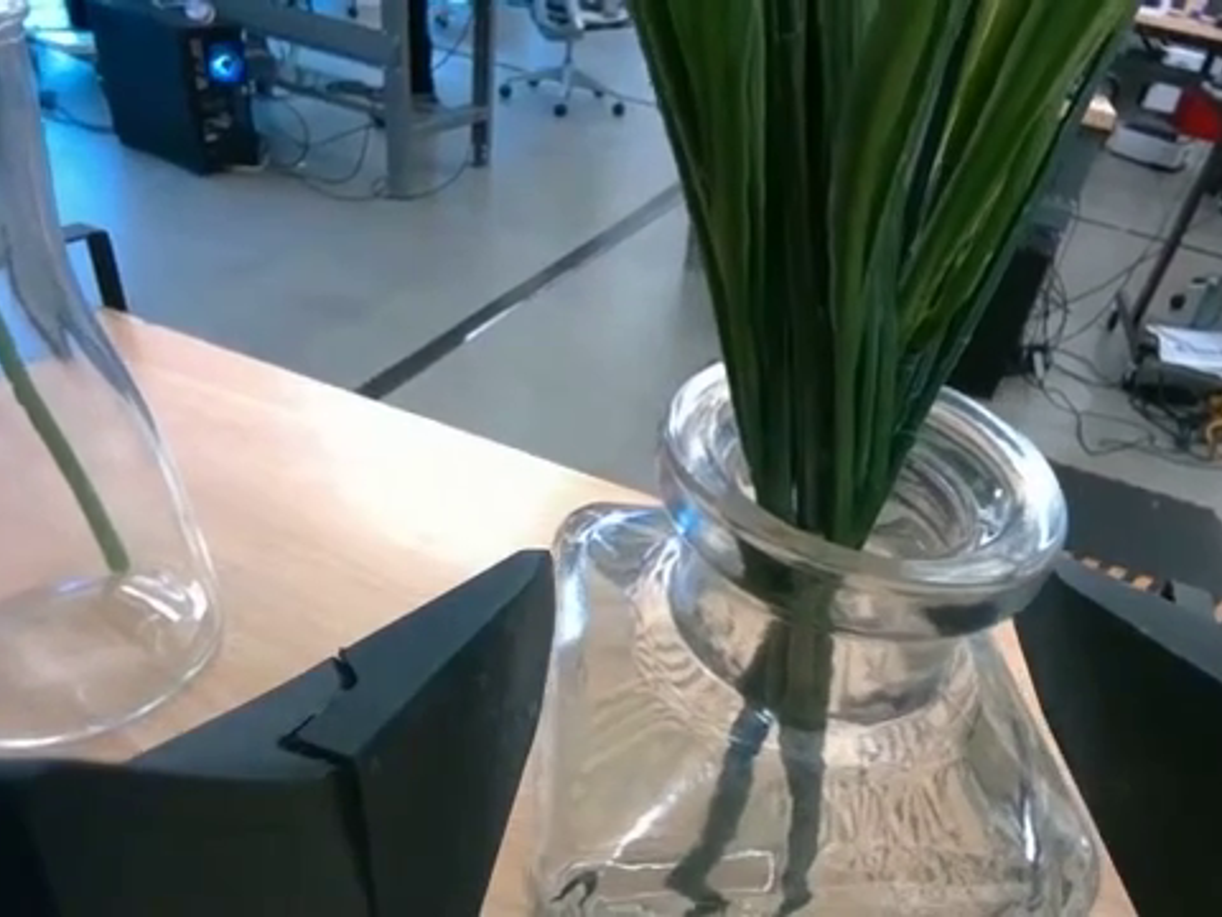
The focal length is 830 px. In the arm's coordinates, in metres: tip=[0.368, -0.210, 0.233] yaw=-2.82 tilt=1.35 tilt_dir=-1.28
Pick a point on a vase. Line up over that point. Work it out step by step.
Vase: pixel (62, 561)
Going straight down, the gripper lands at: (808, 593)
Gap right in the image ≈ -0.145 m
Gap up in the image ≈ 0.050 m
Image right, in the arm's axes = (cos(yaw), sin(yaw)) = (cos(-2.82), sin(-2.82)) = (-0.949, -0.316)
Image up, in the arm's axes = (-sin(yaw), cos(yaw)) = (0.316, -0.949)
Move = gap right * image right + gap up * image up = -0.145 * (-0.949, -0.316) + 0.050 * (0.316, -0.949) = (0.153, -0.002) m
New position = tip + move = (0.368, -0.210) + (0.153, -0.002) = (0.521, -0.212) m
Distance to move = sqrt(0.153^2 + (-0.002)^2) = 0.153 m
Lined up already (within 0.02 m)? 0.153 >= 0.02, so no
